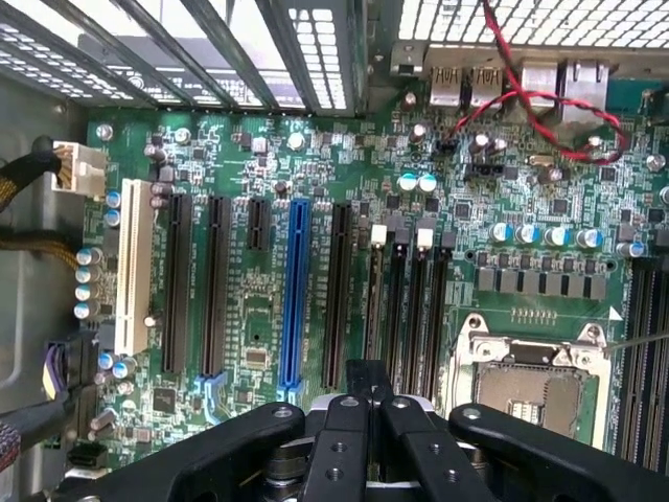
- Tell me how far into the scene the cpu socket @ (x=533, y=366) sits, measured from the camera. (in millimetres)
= 198
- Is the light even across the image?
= No, bright light shines through the openings in the case at the top, while the gripper at the bottom is dark.
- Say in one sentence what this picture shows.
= A black gripper reaches in over a green computer motherboard mounted inside a metal case.
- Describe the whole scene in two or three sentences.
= A green circuit board fills most of the view, with a row of long expansion slots on the left, memory slots in the middle and a metal-framed processor socket on the right. A thin twisted pair of red and black wires loops over the top right, and thicker cables come in from the left. The black gripper is at the bottom, and perforated metal from the case runs along the top.
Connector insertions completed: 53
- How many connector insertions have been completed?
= 53 connector insertions have been completed.
